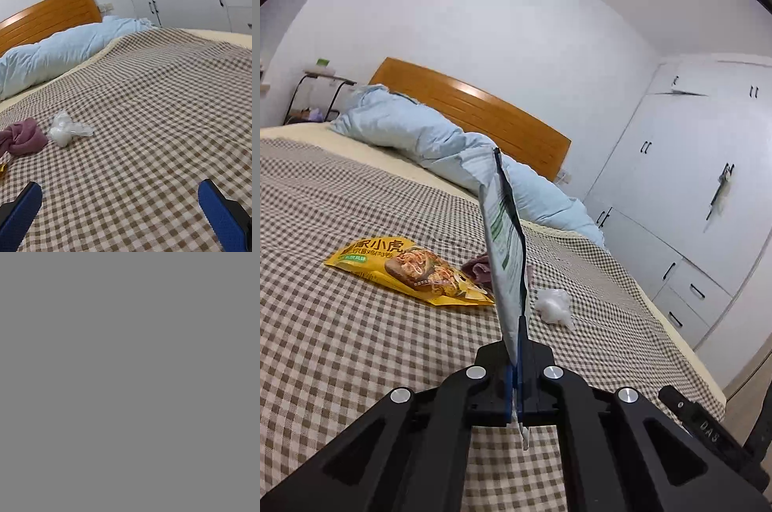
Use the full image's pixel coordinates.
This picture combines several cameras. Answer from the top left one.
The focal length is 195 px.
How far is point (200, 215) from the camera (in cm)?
14.9
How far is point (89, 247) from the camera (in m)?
0.154
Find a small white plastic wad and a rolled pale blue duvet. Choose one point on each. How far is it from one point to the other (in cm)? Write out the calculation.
Small white plastic wad: pixel (67, 130), depth ≈ 32.2 cm
Rolled pale blue duvet: pixel (33, 66), depth ≈ 79.1 cm
Offset in the image plane ≈ 41.2 cm
Depth offset = 79.1 - 32.2 = 46.9 cm
Total distance = √(offset in the image plane² + depth offset²) = √(41.2² + 46.9²) = 62.4 cm
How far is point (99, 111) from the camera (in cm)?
38.5
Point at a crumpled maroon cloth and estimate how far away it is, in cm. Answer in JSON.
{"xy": [15, 140], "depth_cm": 33.0}
